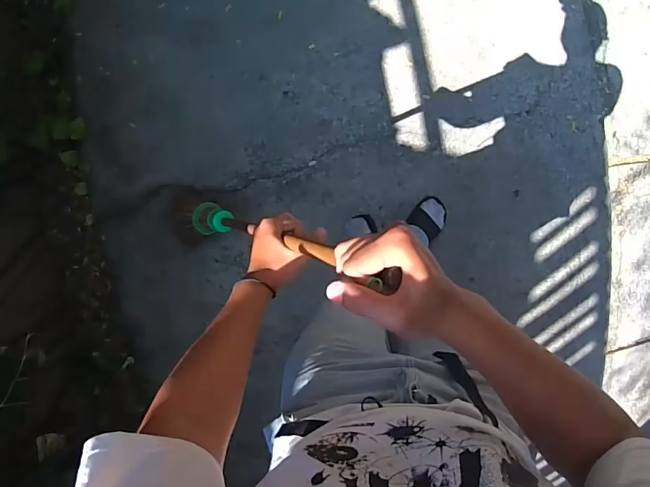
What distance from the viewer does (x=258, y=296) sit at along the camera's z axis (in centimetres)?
56.0

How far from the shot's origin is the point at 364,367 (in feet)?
2.10

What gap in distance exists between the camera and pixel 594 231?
1363 mm

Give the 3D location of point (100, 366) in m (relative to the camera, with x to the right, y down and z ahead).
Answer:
(-0.944, 0.527, 1.642)

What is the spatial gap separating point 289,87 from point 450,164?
567 millimetres

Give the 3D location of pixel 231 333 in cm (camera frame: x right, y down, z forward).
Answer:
(-10.8, 10.5, 49.7)

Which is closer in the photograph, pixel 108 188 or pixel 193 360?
pixel 193 360

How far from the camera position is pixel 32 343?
3.688 feet

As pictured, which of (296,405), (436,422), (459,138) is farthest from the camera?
(459,138)

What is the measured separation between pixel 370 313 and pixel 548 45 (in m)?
1.36

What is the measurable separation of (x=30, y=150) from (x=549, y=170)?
74.20 inches

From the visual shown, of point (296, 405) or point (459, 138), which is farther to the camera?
point (459, 138)

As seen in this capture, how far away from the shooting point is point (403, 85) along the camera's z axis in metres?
1.30

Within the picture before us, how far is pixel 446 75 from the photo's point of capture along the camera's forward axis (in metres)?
1.30

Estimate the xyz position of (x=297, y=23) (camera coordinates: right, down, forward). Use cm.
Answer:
(-8.4, -71.4, 130.5)

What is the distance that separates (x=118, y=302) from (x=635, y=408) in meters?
2.39

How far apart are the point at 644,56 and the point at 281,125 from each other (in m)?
1.55

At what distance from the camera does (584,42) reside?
4.067 feet

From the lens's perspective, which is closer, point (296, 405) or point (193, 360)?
point (193, 360)

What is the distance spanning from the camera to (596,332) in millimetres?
1413

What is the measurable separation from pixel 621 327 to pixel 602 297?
36.8 cm

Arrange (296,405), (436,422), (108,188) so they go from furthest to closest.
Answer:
(108,188)
(296,405)
(436,422)

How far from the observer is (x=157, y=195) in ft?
4.69
